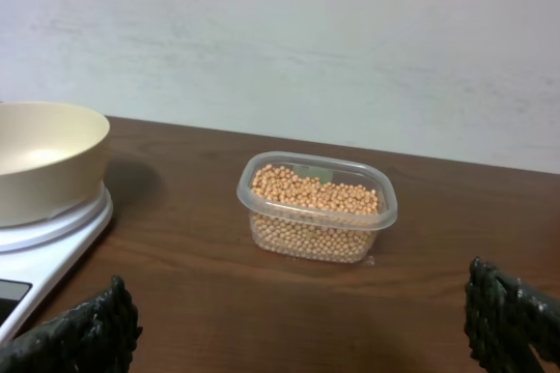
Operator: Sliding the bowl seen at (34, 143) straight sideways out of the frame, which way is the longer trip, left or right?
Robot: right
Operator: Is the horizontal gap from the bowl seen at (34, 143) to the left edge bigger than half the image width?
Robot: no
